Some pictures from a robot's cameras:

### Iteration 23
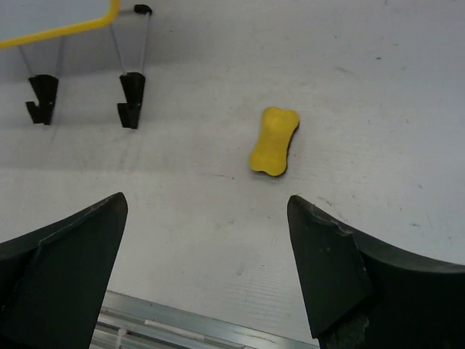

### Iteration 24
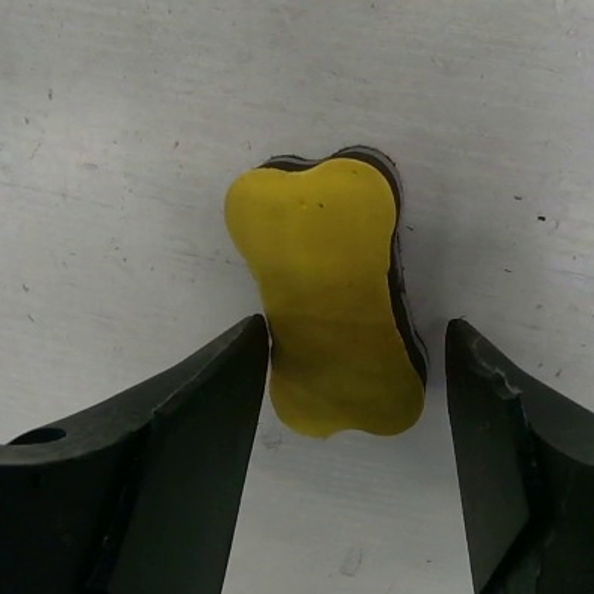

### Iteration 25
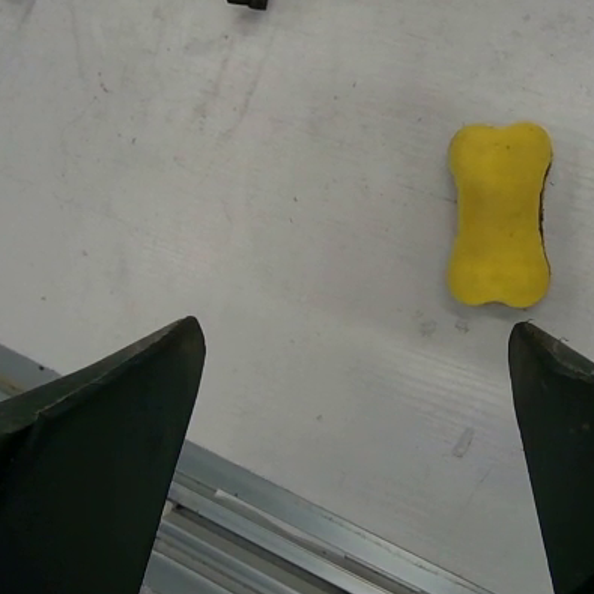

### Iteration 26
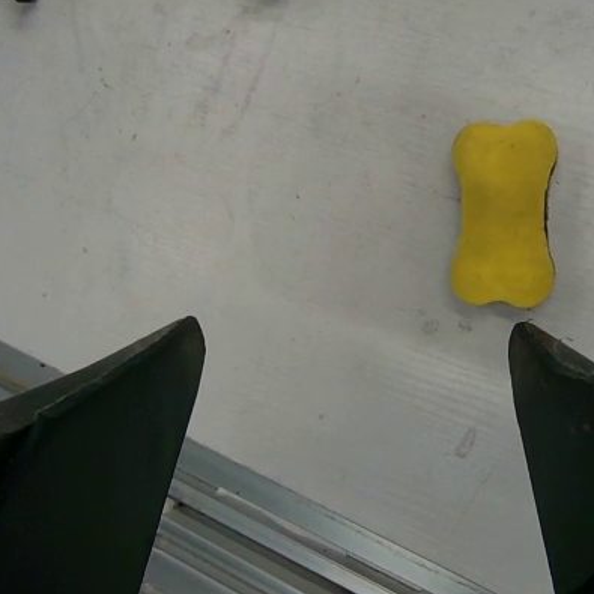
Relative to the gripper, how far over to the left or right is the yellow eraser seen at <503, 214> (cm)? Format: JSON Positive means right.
{"right_cm": 5.4}

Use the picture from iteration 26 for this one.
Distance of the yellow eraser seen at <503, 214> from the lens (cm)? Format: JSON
{"value_cm": 22.9}

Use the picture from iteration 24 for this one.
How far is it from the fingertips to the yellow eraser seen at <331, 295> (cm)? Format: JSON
{"value_cm": 1.6}

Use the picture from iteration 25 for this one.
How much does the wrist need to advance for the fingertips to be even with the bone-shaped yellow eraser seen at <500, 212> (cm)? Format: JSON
{"value_cm": 8.2}

